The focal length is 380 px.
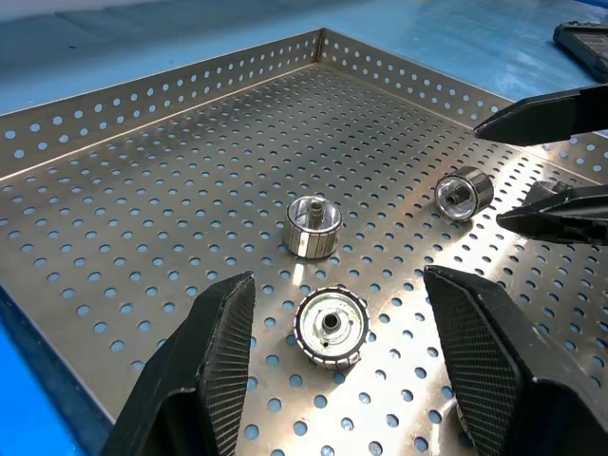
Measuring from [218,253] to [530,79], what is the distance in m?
0.52

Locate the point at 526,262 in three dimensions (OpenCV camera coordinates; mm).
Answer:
(153, 22, 256)

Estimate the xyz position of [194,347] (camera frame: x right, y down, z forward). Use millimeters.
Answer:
(-20, 21, 68)

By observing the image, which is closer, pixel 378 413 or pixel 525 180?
pixel 378 413

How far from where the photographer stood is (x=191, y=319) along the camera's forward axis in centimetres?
7.5

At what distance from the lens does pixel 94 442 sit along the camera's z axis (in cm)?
15.0

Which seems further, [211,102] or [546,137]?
[211,102]

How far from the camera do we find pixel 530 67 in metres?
0.55

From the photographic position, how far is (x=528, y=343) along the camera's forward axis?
0.07 meters

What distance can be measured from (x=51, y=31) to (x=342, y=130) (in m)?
0.34

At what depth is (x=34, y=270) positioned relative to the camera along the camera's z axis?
203mm

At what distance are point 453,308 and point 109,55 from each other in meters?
0.44

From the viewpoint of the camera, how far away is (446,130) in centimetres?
37.9

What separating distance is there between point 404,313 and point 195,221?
142mm

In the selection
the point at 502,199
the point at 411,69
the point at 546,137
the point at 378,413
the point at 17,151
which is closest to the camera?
the point at 378,413

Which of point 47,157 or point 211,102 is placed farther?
point 211,102

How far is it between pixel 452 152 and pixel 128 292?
11.73 inches

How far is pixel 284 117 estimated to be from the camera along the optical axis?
1.167ft

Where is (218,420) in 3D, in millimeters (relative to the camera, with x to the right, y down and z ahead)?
(-16, 36, 70)

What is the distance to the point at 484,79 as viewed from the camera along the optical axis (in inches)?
19.53

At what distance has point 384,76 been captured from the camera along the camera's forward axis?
0.42m

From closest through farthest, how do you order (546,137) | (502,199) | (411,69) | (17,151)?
(546,137), (17,151), (502,199), (411,69)

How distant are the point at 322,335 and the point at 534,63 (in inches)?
24.05
